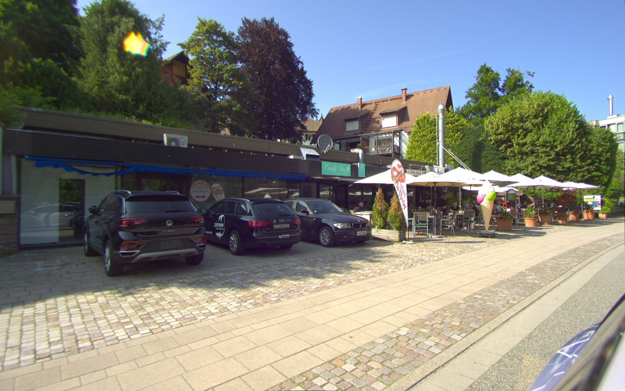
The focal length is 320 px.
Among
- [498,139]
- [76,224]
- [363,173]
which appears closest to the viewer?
[76,224]

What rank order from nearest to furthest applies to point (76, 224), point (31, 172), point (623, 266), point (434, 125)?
point (623, 266) → point (31, 172) → point (76, 224) → point (434, 125)

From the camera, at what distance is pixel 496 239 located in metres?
10.7

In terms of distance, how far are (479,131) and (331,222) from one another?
25572 mm

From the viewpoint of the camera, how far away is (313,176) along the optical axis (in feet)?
49.1

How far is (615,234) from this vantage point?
1228cm

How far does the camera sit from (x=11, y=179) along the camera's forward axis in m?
8.45

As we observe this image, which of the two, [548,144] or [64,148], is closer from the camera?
[64,148]

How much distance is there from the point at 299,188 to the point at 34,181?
10.7 meters

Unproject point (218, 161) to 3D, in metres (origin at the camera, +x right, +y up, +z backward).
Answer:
(-3.31, 1.06, -11.87)

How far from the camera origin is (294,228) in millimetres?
8348

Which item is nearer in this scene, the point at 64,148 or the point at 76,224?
the point at 64,148

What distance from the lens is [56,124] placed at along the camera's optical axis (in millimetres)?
11533

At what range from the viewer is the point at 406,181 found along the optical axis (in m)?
10.3

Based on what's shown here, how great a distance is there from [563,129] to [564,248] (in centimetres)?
2231

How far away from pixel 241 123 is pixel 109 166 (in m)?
27.0

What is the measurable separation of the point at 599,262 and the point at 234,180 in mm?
12044

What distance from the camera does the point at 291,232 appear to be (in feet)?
27.0

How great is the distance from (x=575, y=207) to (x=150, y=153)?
2364 centimetres

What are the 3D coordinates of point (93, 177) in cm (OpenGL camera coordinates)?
(-713, 45, -1074)

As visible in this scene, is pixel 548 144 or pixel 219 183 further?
pixel 548 144

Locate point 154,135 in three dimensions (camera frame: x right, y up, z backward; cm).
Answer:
(-645, 228, -1357)

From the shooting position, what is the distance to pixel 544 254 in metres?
8.08
